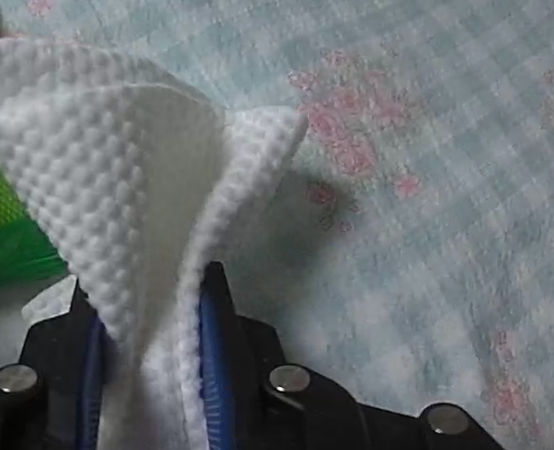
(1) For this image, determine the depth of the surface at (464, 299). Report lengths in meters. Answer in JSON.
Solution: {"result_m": 0.156}
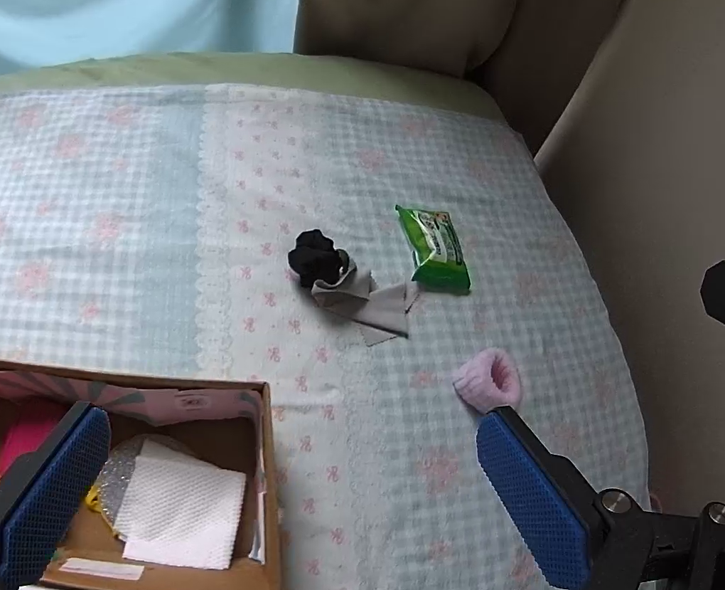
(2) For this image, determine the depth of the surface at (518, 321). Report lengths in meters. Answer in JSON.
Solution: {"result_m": 0.522}
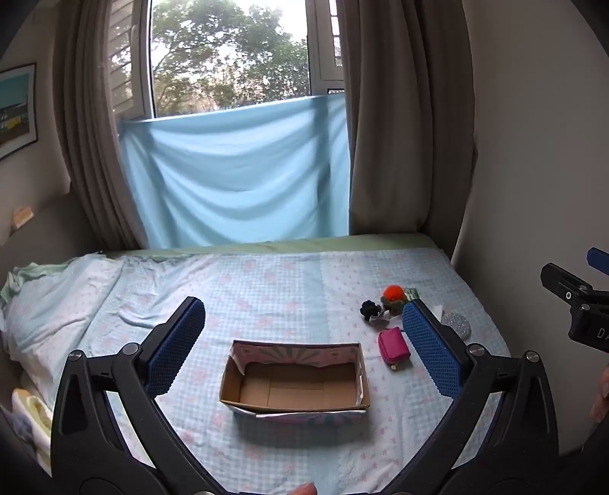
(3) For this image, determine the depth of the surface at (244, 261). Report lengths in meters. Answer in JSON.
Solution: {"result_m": 0.948}
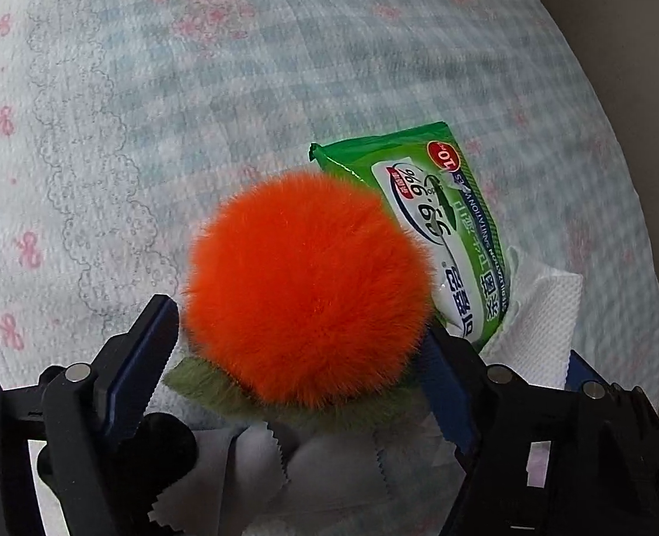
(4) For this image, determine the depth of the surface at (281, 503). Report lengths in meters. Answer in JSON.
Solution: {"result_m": 0.136}
